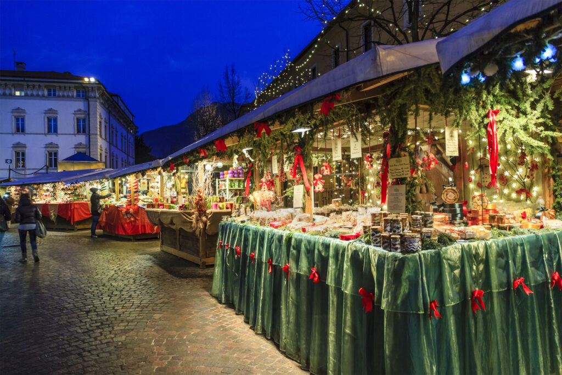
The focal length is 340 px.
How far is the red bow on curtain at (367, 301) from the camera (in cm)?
247.9
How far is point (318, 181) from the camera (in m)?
4.828
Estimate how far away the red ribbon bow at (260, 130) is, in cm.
412.5
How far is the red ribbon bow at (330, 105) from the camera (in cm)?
298.4
